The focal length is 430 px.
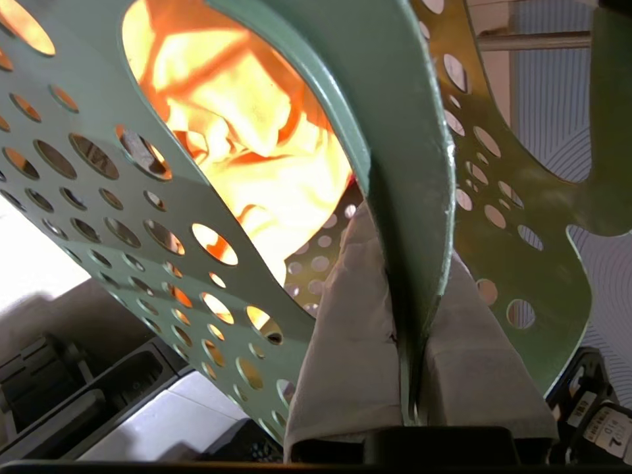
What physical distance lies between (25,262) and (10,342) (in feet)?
0.326

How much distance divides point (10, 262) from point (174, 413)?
319 millimetres

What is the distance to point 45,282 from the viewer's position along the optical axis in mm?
581

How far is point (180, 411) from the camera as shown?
40.5cm

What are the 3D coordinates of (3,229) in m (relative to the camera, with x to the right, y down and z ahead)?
(-0.375, -0.009, 0.551)

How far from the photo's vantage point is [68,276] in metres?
0.596

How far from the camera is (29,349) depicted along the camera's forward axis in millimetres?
510

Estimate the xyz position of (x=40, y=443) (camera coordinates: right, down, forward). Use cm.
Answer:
(-22.9, 17.3, 37.6)

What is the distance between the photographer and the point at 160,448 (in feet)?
1.338

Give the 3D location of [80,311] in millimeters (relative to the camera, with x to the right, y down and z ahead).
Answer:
(-315, 100, 603)

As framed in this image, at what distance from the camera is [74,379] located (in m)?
0.458

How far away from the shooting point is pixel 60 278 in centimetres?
59.0

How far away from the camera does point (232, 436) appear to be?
450 mm

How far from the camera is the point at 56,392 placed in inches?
17.94
